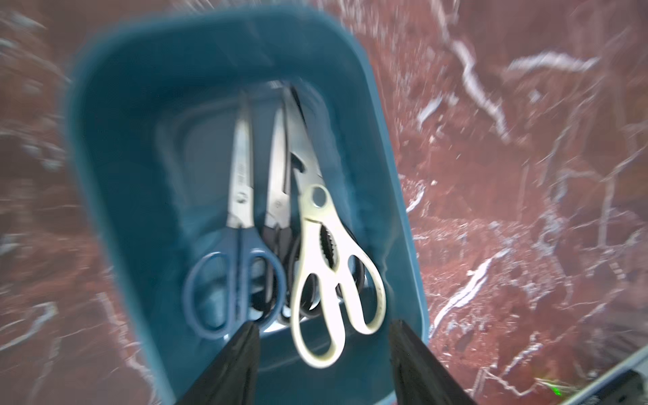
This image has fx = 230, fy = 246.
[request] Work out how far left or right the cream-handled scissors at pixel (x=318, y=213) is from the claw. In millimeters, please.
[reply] 4 left
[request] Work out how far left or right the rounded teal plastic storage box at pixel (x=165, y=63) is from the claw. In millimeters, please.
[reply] 95 left
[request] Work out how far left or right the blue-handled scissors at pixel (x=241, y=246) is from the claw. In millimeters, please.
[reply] 58 left
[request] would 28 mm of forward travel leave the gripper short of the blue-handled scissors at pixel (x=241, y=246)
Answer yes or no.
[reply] Yes.
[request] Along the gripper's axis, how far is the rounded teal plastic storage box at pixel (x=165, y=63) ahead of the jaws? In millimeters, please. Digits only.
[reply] 93
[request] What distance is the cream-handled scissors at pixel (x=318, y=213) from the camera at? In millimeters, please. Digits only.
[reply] 173
